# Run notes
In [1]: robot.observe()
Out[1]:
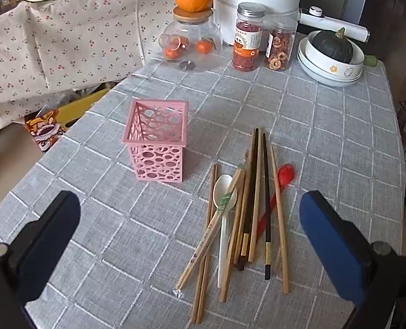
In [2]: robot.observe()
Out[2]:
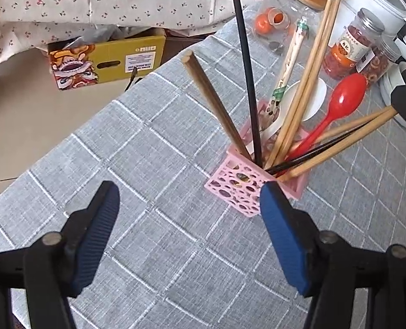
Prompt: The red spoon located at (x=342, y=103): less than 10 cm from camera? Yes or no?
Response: no

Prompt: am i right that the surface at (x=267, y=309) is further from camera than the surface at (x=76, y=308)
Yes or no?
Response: yes

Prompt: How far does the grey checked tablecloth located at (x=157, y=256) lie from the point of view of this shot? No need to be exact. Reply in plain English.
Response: About 26 cm from the camera.

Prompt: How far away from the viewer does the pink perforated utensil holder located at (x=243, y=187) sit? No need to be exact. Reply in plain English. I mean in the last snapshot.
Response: 26 cm, roughly.

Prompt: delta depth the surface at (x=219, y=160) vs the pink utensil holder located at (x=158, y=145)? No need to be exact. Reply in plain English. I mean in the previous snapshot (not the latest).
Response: About 11 cm.

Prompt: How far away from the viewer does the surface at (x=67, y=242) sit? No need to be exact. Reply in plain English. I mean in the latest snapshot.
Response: 8 cm or so.

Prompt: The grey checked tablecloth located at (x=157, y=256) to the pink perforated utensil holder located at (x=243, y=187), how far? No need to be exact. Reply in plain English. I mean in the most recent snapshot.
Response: The distance is about 11 cm.

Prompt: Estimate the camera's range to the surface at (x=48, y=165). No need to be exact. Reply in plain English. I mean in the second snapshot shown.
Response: 26 cm, roughly.

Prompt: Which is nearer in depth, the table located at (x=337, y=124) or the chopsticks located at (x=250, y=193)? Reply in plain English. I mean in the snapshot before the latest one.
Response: Pretty sure it's the chopsticks.

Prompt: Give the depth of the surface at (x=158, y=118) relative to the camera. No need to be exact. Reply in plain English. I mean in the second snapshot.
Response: Roughly 32 cm from the viewpoint.

